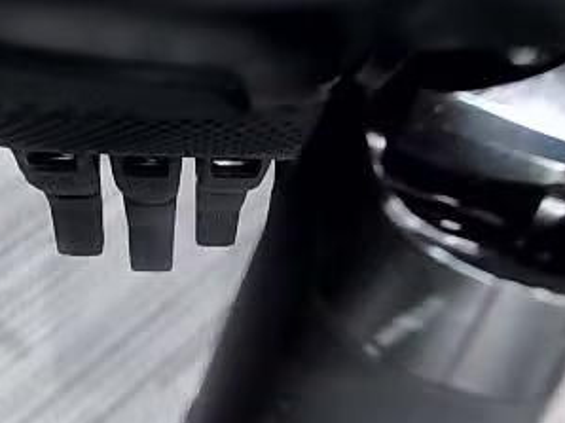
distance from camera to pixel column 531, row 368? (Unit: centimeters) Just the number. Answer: 7.3
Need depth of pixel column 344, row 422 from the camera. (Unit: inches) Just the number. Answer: 3.0
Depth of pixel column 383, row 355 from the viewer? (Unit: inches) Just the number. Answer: 2.9
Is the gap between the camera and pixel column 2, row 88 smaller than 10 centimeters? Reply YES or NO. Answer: YES
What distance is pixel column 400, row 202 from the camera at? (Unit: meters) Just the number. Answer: 0.072
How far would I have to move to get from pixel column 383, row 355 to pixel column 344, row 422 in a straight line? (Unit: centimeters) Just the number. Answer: 1.1
